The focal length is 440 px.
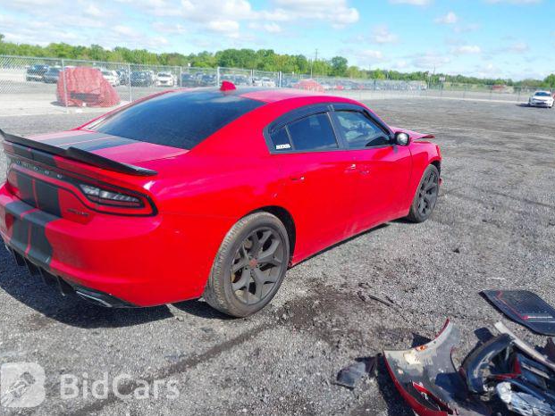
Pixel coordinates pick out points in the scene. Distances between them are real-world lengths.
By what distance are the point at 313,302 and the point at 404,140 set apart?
1.97m

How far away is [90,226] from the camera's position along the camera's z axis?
2.50 m

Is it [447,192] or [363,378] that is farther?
[447,192]

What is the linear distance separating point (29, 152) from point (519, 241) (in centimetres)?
497

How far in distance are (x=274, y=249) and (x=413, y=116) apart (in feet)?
68.2

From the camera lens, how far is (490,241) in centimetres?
506

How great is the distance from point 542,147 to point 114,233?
1387cm

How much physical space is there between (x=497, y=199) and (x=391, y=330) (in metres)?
4.70

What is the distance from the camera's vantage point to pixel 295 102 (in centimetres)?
362

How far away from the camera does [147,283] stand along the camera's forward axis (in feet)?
8.48

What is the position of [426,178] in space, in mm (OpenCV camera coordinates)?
(1799, -361, 5350)

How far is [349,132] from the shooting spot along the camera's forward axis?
13.3ft

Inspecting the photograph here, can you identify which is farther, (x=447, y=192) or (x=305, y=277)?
(x=447, y=192)

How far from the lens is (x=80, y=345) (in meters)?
2.78

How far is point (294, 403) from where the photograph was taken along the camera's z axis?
240cm

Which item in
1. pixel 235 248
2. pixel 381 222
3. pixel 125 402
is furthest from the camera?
pixel 381 222

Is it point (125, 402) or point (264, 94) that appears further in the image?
point (264, 94)

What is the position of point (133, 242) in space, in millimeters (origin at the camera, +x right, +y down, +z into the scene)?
(-795, 190, 2454)

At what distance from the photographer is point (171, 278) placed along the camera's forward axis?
2.66 metres

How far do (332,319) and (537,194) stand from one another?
581cm

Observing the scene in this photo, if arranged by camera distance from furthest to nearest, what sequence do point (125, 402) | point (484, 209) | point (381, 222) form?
point (484, 209)
point (381, 222)
point (125, 402)

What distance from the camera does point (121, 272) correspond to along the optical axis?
2.51 meters

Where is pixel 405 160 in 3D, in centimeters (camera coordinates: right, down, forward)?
(135, -51, 469)
